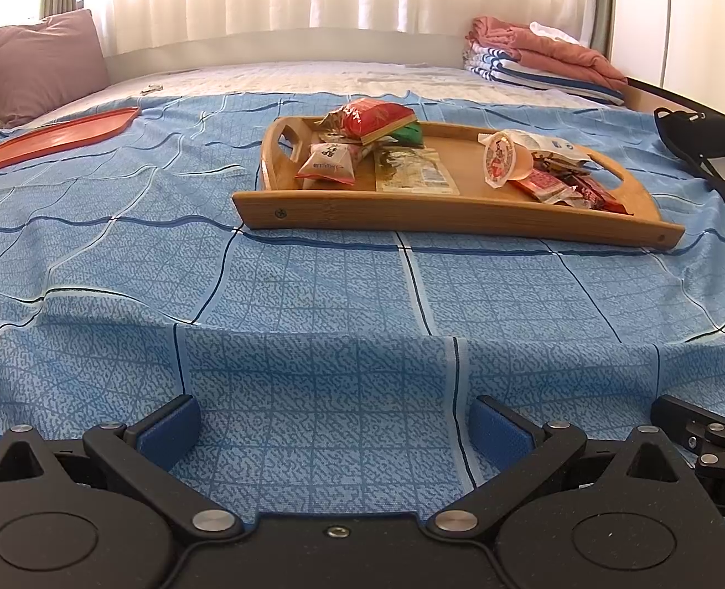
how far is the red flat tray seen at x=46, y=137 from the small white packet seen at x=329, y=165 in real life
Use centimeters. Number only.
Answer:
66.7
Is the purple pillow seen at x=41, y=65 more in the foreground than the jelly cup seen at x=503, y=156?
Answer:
no
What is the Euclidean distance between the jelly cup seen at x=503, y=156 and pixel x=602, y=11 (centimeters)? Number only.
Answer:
174.2
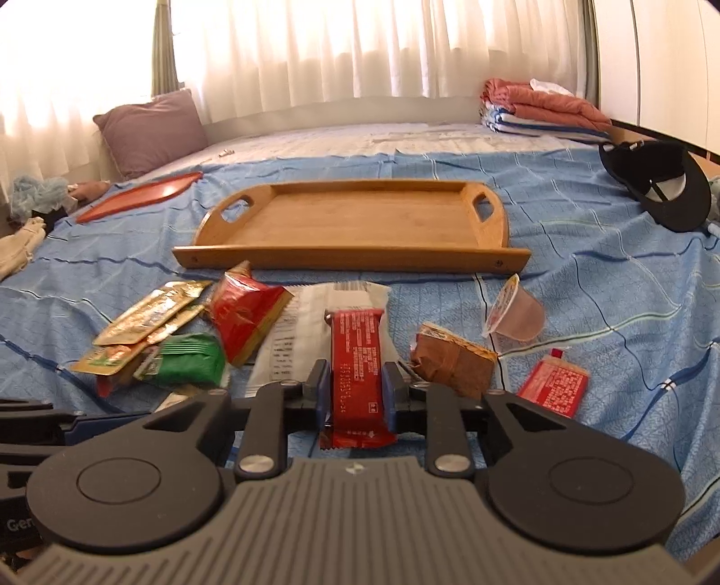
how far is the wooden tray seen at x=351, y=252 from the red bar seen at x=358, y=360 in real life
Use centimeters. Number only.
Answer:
17.9
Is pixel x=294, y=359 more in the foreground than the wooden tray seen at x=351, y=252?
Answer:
yes
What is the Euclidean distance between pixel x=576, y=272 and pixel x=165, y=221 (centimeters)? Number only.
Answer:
58.6
